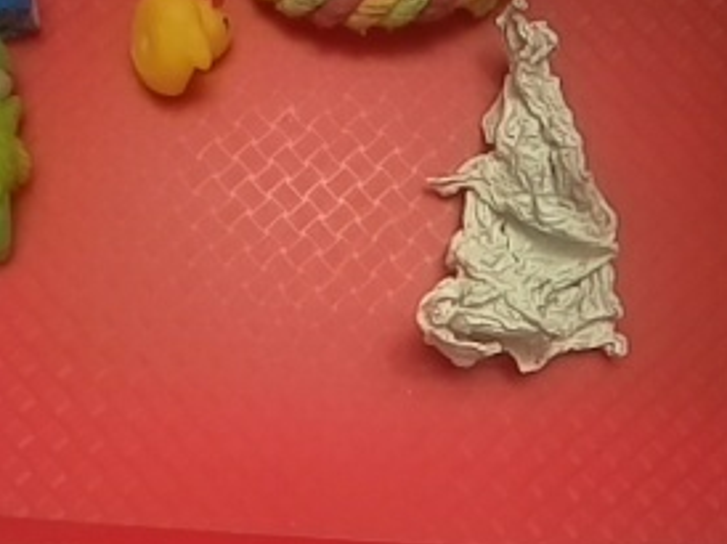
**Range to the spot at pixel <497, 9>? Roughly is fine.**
31 centimeters

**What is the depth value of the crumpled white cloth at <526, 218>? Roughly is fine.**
28 centimeters

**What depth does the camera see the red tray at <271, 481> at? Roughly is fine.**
28 centimeters

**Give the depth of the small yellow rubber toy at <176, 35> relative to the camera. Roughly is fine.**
27 centimeters

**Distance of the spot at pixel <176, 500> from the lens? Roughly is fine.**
27 centimeters

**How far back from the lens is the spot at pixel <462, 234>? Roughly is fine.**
29 centimeters

